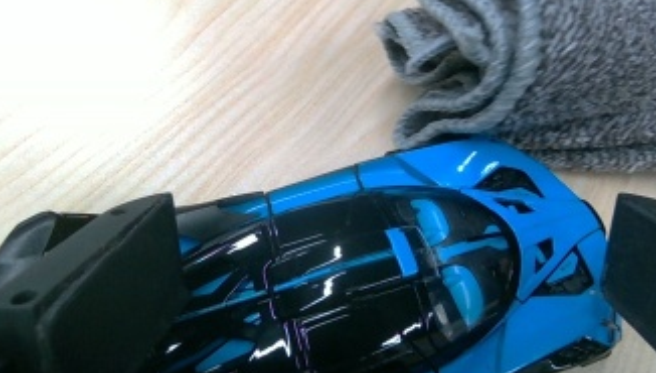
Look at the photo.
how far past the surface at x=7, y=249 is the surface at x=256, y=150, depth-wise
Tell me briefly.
6.8 cm, approximately.
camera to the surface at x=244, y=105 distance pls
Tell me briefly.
Roughly 16.3 cm from the viewpoint.
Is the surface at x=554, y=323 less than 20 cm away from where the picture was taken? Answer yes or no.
yes
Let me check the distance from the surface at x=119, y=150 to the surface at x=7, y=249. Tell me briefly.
I'd say 7.3 cm.
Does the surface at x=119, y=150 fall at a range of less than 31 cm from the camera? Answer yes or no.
yes
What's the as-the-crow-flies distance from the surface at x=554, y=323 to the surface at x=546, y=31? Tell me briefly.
Around 7.0 cm, point to point.
